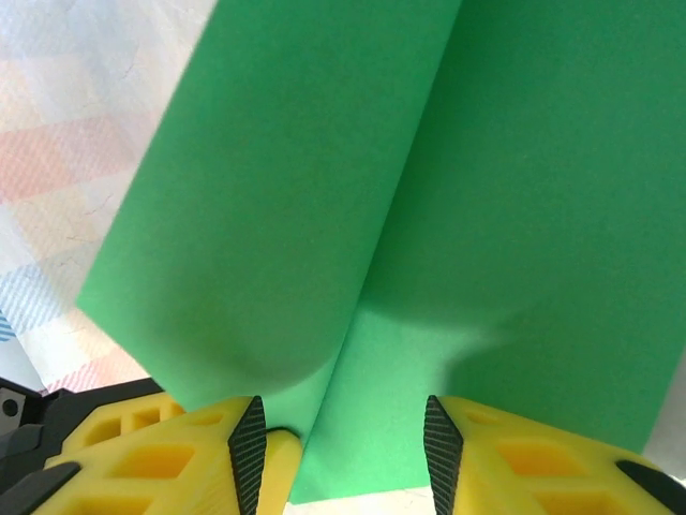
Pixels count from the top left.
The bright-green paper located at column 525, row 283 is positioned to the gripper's right.
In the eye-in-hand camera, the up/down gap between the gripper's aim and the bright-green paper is 34 mm up.
